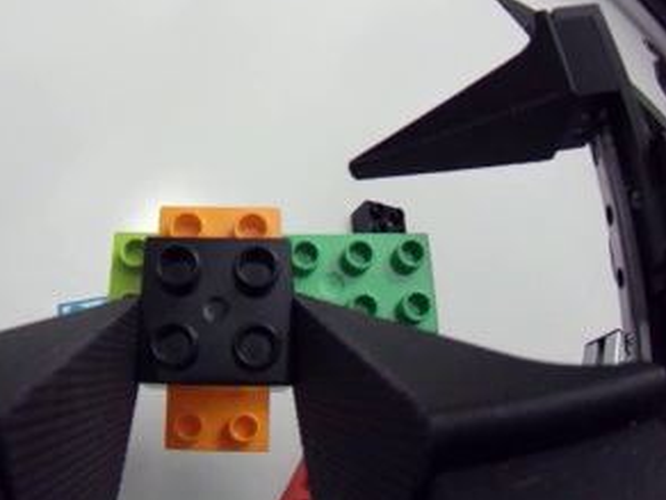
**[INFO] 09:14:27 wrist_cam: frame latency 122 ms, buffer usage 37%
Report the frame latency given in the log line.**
122 ms

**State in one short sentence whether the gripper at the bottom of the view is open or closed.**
The gripper is closed around an object.

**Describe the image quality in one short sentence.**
The image is brightly lit but a little soft and low in resolution.

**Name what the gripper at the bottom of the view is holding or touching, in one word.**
Brick

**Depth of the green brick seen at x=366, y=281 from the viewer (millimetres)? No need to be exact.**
Approx. 151 mm

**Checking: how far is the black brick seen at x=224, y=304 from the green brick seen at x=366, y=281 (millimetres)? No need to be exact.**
Approx. 56 mm

